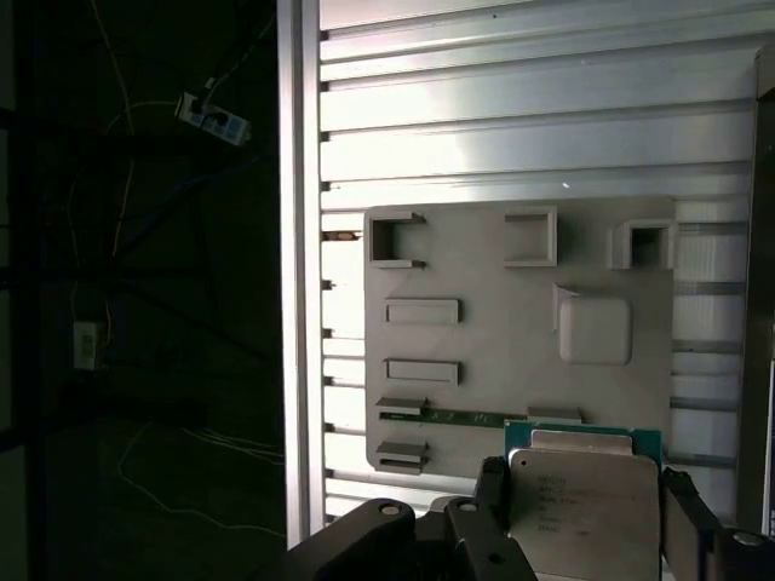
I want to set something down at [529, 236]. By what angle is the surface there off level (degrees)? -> 4°
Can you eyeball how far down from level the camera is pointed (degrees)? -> 74°
